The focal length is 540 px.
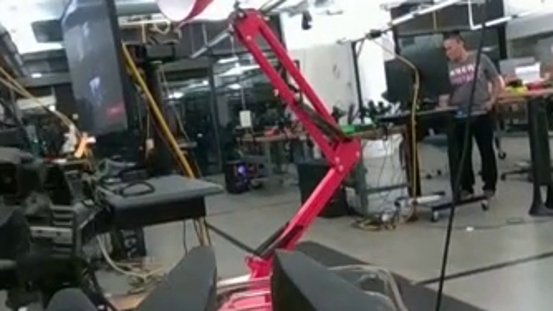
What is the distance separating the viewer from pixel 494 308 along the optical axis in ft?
9.073

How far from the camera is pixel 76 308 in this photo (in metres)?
0.529

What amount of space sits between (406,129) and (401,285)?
1.777 metres

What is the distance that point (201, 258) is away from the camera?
0.097 metres

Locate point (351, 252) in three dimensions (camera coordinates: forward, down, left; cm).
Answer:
(396.1, 70.1, -52.6)

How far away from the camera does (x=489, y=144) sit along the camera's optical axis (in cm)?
495.6

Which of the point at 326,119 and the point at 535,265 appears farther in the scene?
the point at 535,265

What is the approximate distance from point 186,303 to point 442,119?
4848mm

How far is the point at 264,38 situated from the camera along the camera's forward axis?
754 millimetres

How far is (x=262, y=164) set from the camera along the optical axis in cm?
618.8

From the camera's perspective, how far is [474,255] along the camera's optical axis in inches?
140.25

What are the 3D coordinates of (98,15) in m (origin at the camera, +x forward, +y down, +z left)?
(1.160, -0.312, 0.397)

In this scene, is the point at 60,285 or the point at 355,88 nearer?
the point at 60,285

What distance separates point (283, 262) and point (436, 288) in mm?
3206

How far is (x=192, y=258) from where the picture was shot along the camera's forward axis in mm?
97

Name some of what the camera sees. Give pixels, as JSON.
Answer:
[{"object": "person", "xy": [472, 88]}]

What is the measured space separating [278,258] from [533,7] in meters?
6.205

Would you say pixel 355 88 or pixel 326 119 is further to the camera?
pixel 355 88
